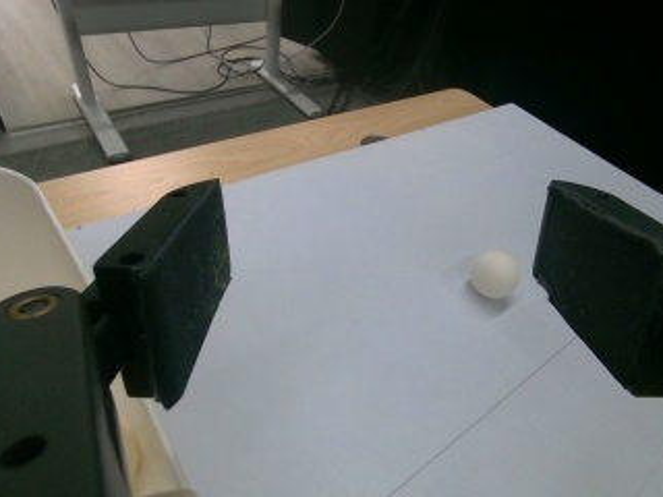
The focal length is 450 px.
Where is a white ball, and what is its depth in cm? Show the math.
Pixel: (492, 272)
Edges: (471, 274), (519, 274)
Size in the image = 519 − 471 = 48 px
Real size ≈ 3.8 cm
Depth = focal length × real size ÷ size in the image = 450 × 3.8 ÷ 48 = 35.6 cm
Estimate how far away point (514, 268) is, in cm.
36.7
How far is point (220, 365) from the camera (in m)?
0.297
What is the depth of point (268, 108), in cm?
195.6
